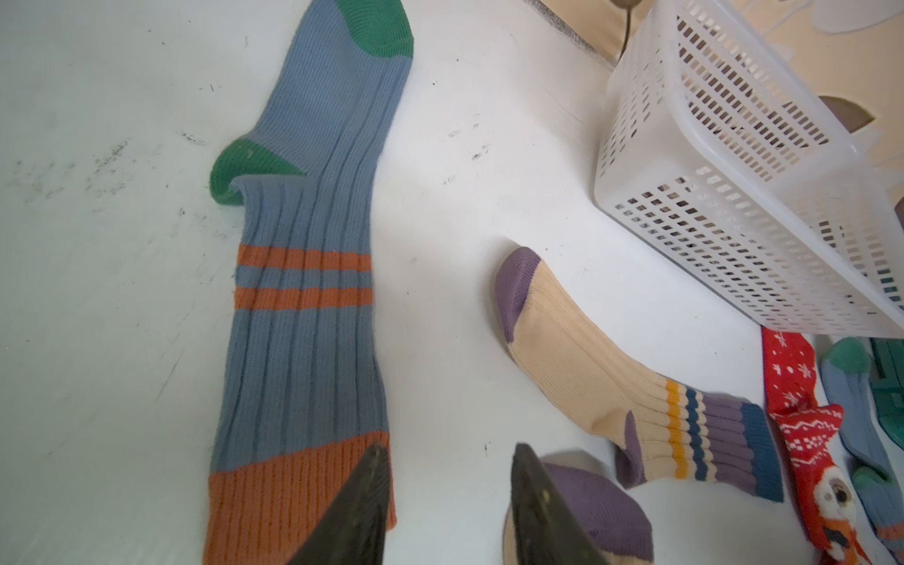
Measure the gap from the fingertips to the blue-grey sock at column 302, row 293. Tell me briefly.
0.112 m.
